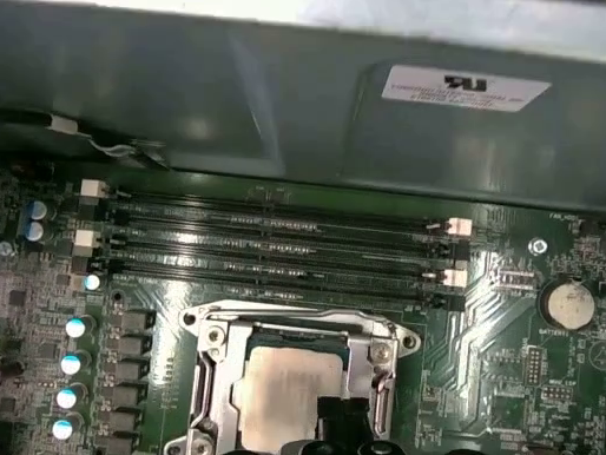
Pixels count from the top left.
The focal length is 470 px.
(1) the depth at the grey case wall at (295, 105)? No need to be exact. Answer in a sentence.
Solution: The camera is separated from the grey case wall at (295, 105) by 4 inches.
(2) closest to cam between the point at (331, 167) and the point at (396, 68)? Answer in a sentence.
Solution: Of the point at (331, 167) and the point at (396, 68), the lower depth value goes to the point at (396, 68).
(3) The cpu cover at (379, 366) is how far from the camera? No need to be exact. Answer in a sentence.
Solution: In camera coordinates, the cpu cover at (379, 366) has a depth of 8 inches.
(4) What's the distance between the point at (331, 167) and the point at (1, 189)? No need to be exact. Answer in a sentence.
Solution: From the point at (331, 167) to the point at (1, 189) it is 6 inches.
(5) Estimate how far from the lens the round silver coin battery at (565, 299) is. No need to be exact. Answer in a sentence.
Solution: In camera coordinates, the round silver coin battery at (565, 299) has a depth of 8 inches.
(6) Who's farther from the camera here, the point at (303, 113) or the point at (205, 265)? Answer in a sentence.
Solution: As for the point at (303, 113) and the point at (205, 265), the farther away is the point at (205, 265).
(7) How far is the point at (155, 176) from where the picture was taken? No need to be exact. Answer in a sentence.
Solution: The camera's distance to the point at (155, 176) comes out to 8 inches.
